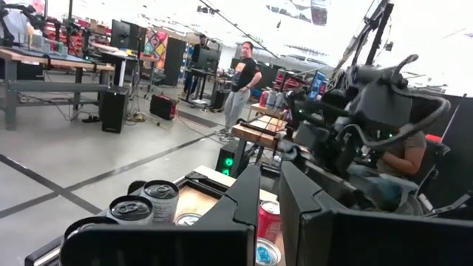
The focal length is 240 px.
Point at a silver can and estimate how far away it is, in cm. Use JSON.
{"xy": [130, 209], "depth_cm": 30.7}
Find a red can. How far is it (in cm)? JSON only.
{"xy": [270, 213], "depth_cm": 54.2}
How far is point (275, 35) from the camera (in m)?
4.911
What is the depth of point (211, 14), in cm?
510.1
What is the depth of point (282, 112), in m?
1.996
